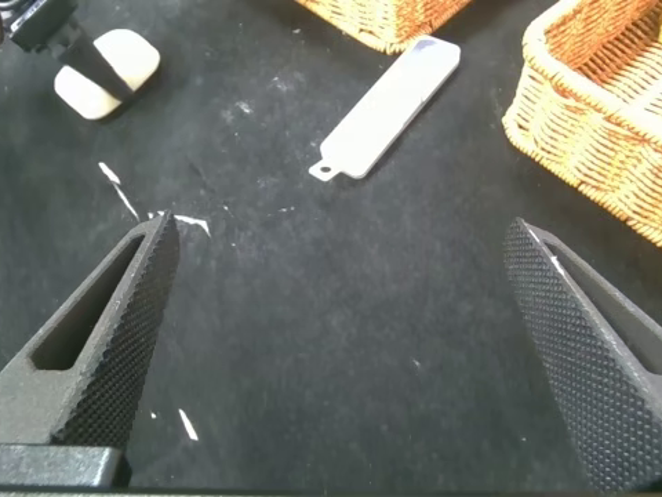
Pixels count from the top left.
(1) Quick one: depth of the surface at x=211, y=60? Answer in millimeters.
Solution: 385 mm
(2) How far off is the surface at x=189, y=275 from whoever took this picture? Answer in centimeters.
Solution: 30 cm
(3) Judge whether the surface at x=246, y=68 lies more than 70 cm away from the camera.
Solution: no
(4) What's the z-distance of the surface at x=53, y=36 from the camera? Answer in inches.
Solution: 12 in
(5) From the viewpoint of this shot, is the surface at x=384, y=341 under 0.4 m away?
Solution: yes
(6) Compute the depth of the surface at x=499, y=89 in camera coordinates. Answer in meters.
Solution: 0.32 m
